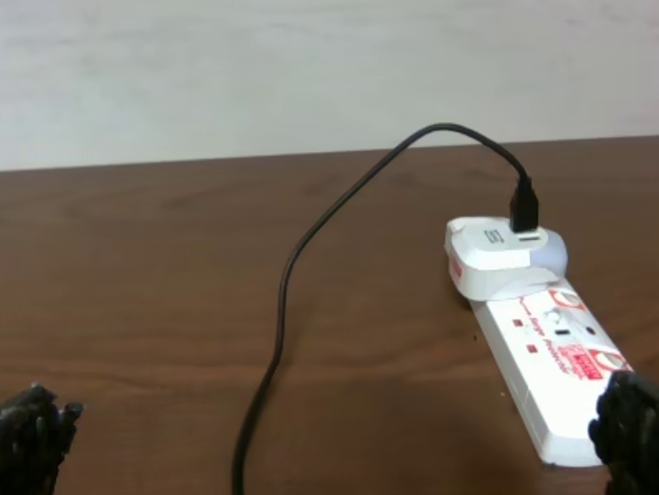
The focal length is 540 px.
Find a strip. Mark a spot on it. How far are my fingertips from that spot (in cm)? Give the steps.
Where the fingertips would meet: at (313, 433), depth ≈ 9.5 cm
Strip: at (552, 346), depth ≈ 29.9 cm
Ahead = object depth - fingertip depth = 29.9 - 9.5 = 20.4 cm
Right of the fingertips ≈ 13.3 cm
Down from the fingertips ≈ 2.7 cm
Distance = sqrt(ahead^2 + right^2 + down^2) = sqrt(20.4^2 + 13.3^2 + 2.7^2) = 24.5 cm
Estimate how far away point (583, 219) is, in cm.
46.6
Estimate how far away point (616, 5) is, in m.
0.543
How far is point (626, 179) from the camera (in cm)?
52.7
